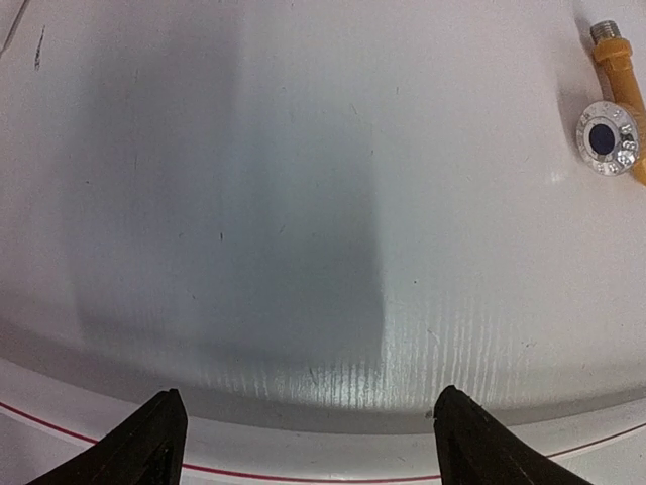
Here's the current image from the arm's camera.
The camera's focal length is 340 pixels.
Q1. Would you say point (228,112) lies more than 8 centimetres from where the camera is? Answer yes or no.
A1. Yes

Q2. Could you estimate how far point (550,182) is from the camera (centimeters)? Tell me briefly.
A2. 14.8 centimetres or so.

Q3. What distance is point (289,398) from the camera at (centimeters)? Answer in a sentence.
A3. I'd estimate 13.8 centimetres.

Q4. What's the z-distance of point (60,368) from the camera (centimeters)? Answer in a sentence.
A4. It's roughly 12.6 centimetres from the lens.

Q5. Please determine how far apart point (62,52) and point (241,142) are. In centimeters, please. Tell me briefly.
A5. Close to 11.0 centimetres.

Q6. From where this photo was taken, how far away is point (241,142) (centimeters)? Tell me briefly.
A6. 13.3 centimetres.

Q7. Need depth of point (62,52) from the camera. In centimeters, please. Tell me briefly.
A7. About 12.2 centimetres.

